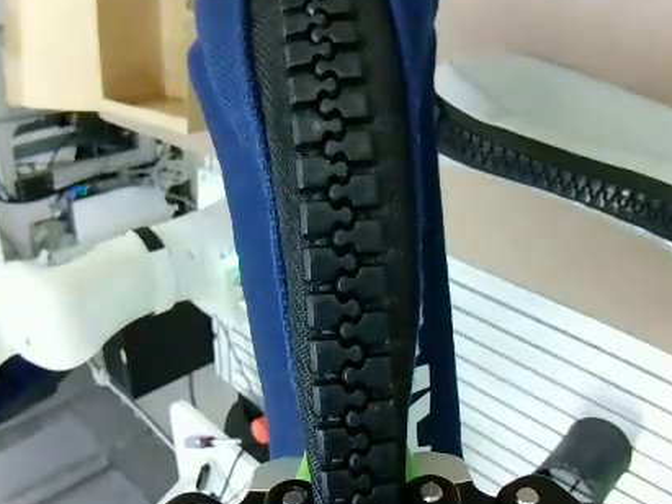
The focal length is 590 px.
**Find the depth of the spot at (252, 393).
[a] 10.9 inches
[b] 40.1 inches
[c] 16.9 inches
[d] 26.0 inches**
[b] 40.1 inches

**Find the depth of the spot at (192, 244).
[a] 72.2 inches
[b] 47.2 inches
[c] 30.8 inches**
[c] 30.8 inches

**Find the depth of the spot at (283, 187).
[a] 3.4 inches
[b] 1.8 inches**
[a] 3.4 inches

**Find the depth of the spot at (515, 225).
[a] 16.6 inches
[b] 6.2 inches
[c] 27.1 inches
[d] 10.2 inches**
[a] 16.6 inches

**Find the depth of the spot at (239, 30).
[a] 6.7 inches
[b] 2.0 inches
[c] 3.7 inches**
[c] 3.7 inches

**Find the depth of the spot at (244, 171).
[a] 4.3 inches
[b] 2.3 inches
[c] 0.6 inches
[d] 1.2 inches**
[a] 4.3 inches

